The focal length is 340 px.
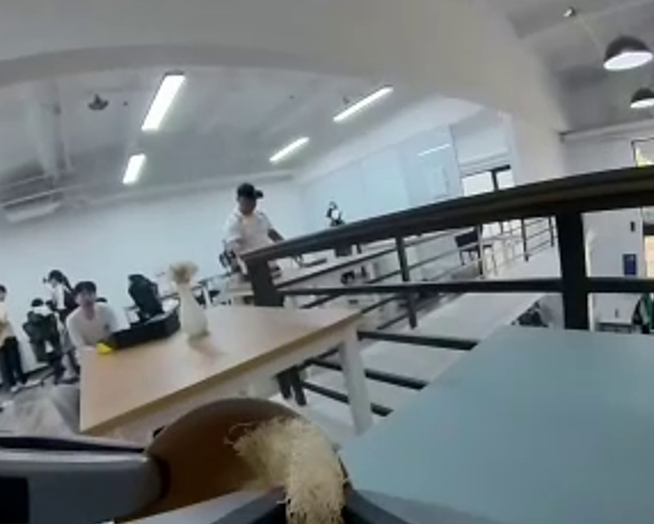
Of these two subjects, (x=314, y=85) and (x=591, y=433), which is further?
(x=314, y=85)

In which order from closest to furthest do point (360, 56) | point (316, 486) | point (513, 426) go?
point (316, 486) → point (513, 426) → point (360, 56)

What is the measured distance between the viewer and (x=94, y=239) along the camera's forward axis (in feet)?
15.72

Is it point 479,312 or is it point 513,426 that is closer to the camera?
point 513,426

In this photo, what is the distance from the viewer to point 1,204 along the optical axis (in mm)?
4067

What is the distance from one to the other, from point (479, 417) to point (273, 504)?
1.185 feet

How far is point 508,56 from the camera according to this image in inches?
176.94

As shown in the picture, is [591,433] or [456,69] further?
[456,69]

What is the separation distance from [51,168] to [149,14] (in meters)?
4.23

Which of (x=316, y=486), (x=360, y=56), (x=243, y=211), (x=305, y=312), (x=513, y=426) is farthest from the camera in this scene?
(x=243, y=211)

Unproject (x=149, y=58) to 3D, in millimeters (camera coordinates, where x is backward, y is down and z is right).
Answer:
(-1719, -1179, -973)

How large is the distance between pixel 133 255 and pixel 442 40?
200.80 inches

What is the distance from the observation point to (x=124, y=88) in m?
3.60

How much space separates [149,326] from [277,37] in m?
2.03

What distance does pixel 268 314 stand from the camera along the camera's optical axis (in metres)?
1.32

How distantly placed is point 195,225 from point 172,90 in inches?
102.05

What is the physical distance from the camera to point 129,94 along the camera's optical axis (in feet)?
12.36

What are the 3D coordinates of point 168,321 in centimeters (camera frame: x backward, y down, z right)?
(-138.4, 24.4, -68.6)

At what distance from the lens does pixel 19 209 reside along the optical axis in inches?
167.45

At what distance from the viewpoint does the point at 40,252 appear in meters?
4.37

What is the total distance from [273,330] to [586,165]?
709.9 centimetres

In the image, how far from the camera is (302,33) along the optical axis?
2.33 meters

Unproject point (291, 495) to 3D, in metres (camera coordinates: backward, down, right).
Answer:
(-0.087, 0.069, -0.010)
